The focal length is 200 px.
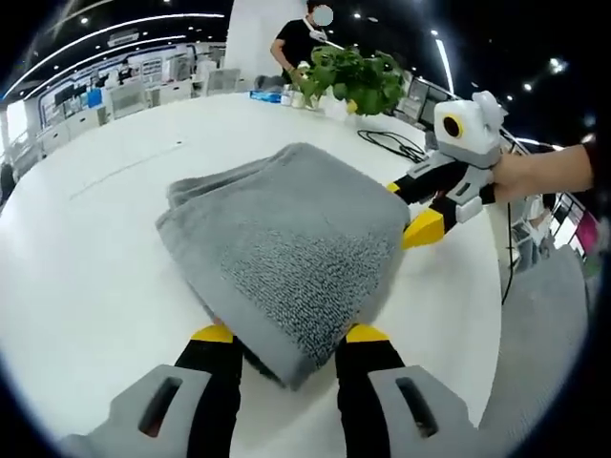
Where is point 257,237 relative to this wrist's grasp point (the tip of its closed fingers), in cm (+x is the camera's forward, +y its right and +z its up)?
(0.5, -2.4, 4.7)

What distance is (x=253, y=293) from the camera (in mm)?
101

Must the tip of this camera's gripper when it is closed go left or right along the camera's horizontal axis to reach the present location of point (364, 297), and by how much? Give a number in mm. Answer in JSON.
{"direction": "right", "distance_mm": 43}

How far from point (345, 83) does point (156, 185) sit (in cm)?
56.5

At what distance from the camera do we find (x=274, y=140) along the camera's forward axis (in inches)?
14.30

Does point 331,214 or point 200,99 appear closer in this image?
point 331,214

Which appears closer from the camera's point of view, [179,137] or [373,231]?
[373,231]

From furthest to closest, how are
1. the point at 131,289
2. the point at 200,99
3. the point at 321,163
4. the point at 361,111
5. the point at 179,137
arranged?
the point at 200,99
the point at 361,111
the point at 179,137
the point at 321,163
the point at 131,289

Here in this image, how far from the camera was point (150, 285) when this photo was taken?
0.410 ft

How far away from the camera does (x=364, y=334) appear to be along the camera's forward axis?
3.61 inches

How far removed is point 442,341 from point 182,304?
0.731 feet

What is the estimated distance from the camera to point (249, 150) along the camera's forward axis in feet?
1.033

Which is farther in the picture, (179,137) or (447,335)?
(179,137)

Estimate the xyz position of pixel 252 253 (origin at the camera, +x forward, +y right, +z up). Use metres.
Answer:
(0.119, -0.027, -0.013)

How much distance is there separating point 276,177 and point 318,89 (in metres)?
0.527

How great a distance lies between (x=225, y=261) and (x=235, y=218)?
1.52 inches

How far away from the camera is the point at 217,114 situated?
47.1cm

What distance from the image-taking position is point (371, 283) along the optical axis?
12.1 cm

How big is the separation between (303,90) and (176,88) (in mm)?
2186

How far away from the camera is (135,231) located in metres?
0.157

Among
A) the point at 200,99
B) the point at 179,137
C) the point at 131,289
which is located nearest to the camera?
the point at 131,289

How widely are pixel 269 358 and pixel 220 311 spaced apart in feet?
0.118

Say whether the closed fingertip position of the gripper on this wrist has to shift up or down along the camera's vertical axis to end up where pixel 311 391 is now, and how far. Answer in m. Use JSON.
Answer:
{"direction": "down", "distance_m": 0.050}

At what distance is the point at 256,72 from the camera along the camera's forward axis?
2237mm

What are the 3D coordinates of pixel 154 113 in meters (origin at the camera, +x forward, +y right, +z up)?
(0.498, -0.524, 0.433)

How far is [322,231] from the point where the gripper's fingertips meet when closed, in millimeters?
56

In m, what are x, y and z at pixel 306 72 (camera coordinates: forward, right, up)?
(0.518, 0.029, 0.528)
